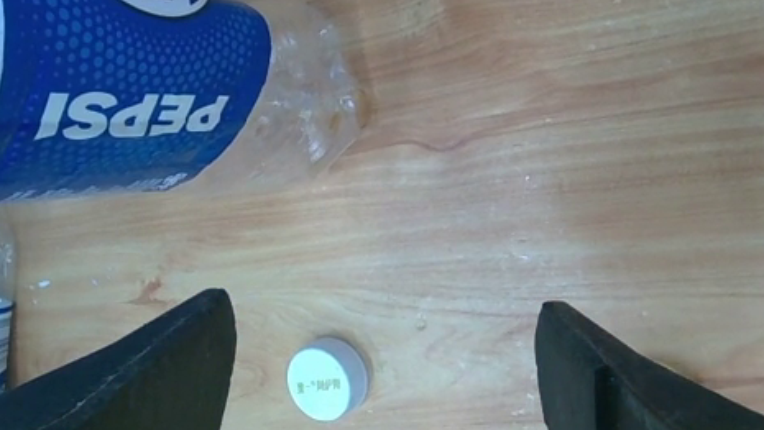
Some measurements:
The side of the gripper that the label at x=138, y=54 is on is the left.
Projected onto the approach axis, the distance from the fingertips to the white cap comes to four centimetres.
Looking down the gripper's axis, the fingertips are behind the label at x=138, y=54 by five centimetres.
